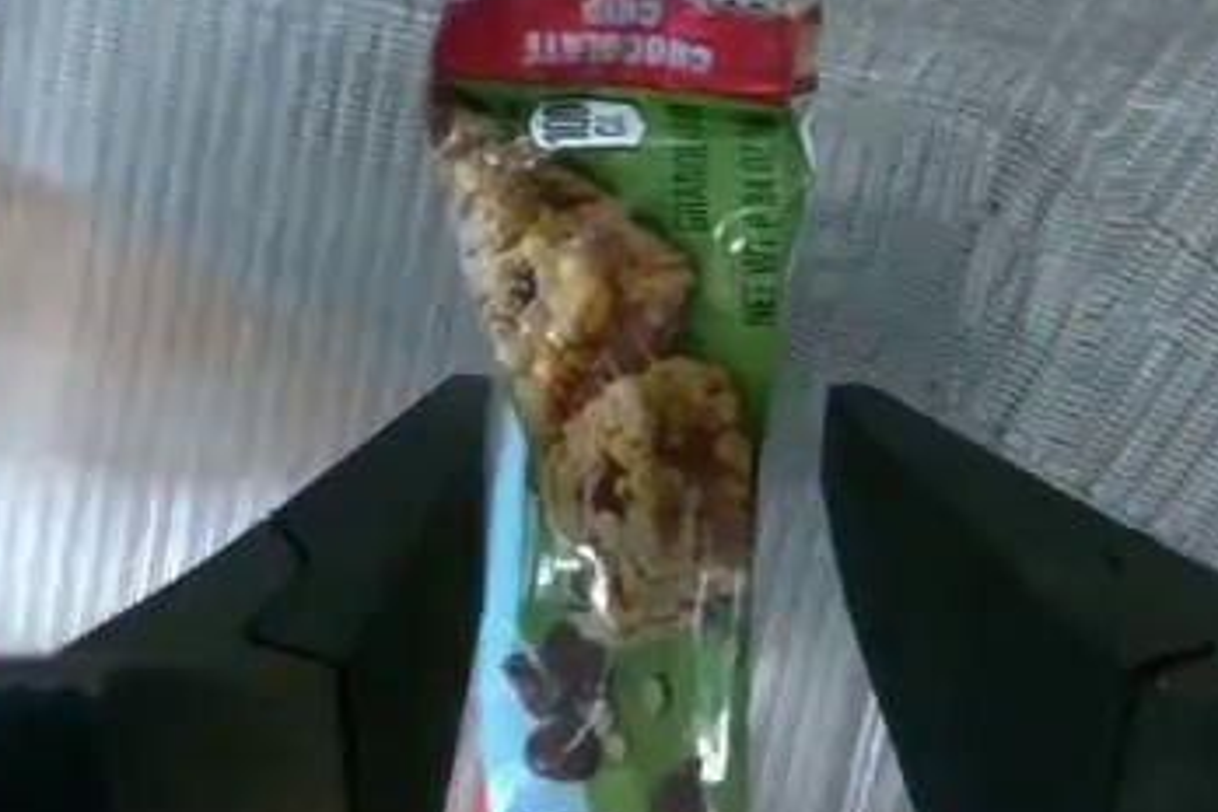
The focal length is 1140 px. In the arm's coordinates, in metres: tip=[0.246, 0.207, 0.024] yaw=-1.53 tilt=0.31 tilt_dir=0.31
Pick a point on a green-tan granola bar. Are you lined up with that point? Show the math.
Green-tan granola bar: pixel (621, 309)
Going straight down, the gripper lands at: (679, 442)
Offset right in the image ≈ -0.005 m
Offset up in the image ≈ 0.014 m
Image right, in the arm's axes = (cos(yaw), sin(yaw)) = (cos(-1.53), sin(-1.53)) = (0.041, -0.999)
Image up, in the arm's axes = (-sin(yaw), cos(yaw)) = (0.999, 0.041)
Move = offset right × image right + offset up × image up = -0.005 × (0.041, -0.999) + 0.014 × (0.999, 0.041) = (0.014, 0.006) m
Goal = tip + move = (0.246, 0.207) + (0.014, 0.006) = (0.260, 0.213) m
Length of the move = √(0.014² + 0.006²) = 0.015 m
Lined up (within 0.02 m)? 0.015 < 0.02, so yes
